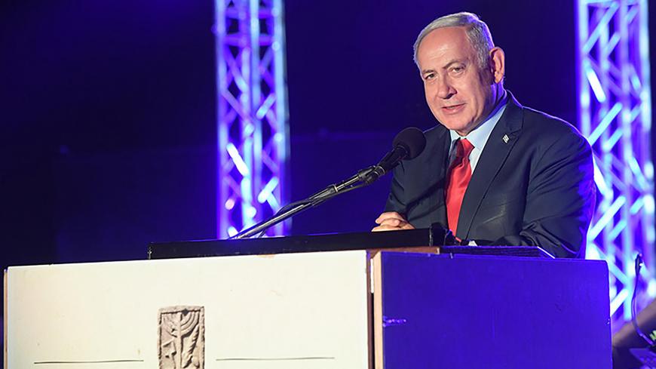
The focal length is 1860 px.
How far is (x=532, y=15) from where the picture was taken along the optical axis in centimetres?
1230

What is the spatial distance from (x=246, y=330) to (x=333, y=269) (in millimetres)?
227

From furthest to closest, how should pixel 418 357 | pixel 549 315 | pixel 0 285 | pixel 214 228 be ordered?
1. pixel 214 228
2. pixel 0 285
3. pixel 549 315
4. pixel 418 357

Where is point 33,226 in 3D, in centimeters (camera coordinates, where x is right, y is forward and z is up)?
(-220, 1392, -31)

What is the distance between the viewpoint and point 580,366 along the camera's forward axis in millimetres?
3705

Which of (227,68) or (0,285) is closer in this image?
(0,285)

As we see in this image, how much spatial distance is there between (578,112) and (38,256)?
15.3ft

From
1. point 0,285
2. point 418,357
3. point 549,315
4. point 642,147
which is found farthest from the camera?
point 642,147

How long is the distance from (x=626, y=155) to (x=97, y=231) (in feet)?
15.6

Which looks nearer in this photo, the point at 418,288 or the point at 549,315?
the point at 418,288

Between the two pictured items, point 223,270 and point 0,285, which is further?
point 0,285

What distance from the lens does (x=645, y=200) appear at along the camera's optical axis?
36.2 feet

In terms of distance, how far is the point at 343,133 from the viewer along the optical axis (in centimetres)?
1309

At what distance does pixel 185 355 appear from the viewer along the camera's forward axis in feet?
10.3

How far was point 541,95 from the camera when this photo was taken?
12000 mm

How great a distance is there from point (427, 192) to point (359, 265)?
7.47ft

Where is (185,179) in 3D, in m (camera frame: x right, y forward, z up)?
(-1.05, 13.70, 0.04)

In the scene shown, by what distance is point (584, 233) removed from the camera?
4.43 metres

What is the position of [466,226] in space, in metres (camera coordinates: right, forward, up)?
(0.35, 4.74, -0.11)

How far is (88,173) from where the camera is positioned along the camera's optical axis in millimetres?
14211

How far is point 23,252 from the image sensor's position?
44.9 ft

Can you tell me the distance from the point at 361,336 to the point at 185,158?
1091 centimetres

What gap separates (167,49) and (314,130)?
1.48 meters
